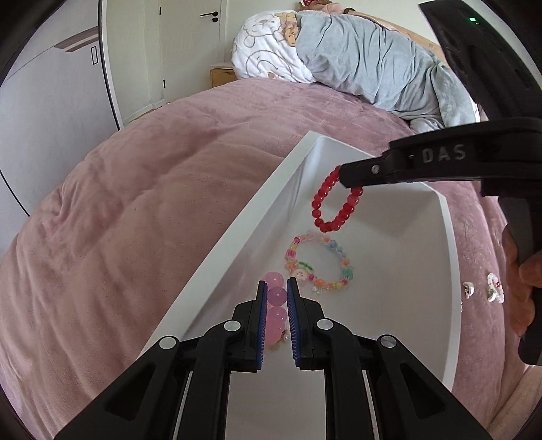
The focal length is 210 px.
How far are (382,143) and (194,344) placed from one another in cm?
57.8

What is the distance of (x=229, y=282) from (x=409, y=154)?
12.1 cm

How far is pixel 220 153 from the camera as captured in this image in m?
0.314

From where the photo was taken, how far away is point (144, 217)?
0.221 m

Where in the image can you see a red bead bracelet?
(334, 202)

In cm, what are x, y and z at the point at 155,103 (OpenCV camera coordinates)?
(-134.5, -149.0, 176.6)

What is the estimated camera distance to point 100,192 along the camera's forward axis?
0.219m

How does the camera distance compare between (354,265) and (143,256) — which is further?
(354,265)

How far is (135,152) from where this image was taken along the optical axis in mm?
270

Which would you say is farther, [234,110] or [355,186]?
[234,110]

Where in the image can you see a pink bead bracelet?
(276,296)

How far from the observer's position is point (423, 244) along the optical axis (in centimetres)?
18.6

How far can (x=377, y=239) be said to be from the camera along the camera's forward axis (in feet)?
0.854

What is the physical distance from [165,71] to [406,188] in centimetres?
250.8

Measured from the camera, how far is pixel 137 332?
0.150 metres

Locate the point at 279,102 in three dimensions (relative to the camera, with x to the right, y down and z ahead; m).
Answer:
(0.017, -0.366, 0.499)

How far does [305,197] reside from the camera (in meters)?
0.276

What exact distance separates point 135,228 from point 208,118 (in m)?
0.288

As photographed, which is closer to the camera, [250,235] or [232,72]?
[250,235]
